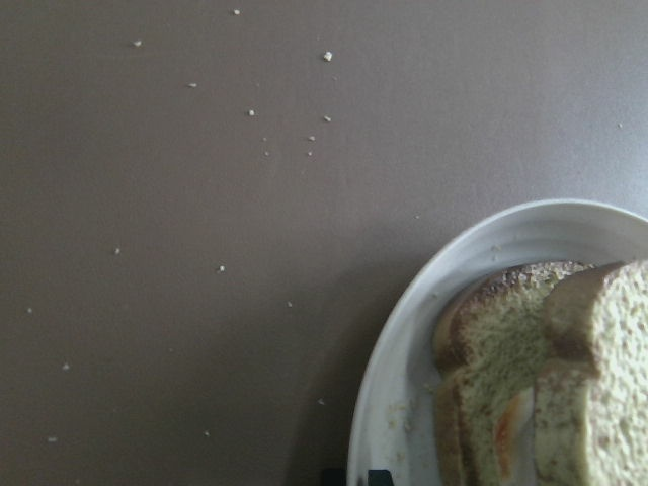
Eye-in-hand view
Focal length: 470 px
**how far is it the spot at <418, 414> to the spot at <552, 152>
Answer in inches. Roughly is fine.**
6 in

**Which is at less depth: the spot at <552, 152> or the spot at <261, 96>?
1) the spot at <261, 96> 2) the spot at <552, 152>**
1) the spot at <261, 96>

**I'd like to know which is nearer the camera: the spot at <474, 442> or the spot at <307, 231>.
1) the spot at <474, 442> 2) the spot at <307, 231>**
1) the spot at <474, 442>

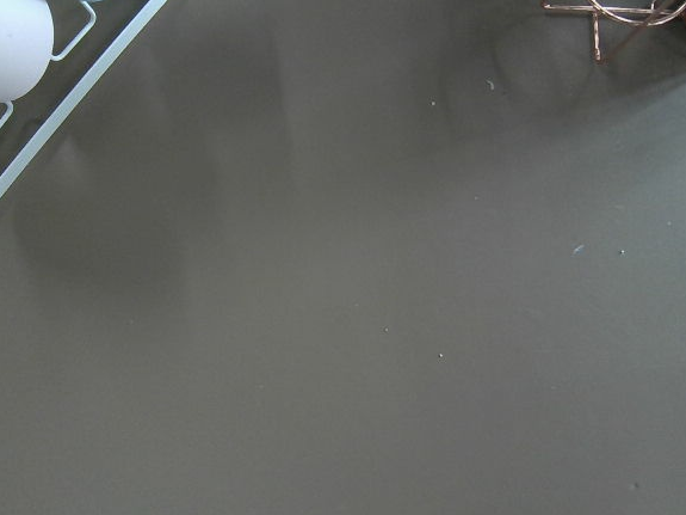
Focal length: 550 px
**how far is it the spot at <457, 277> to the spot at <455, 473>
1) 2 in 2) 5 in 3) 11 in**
2) 5 in

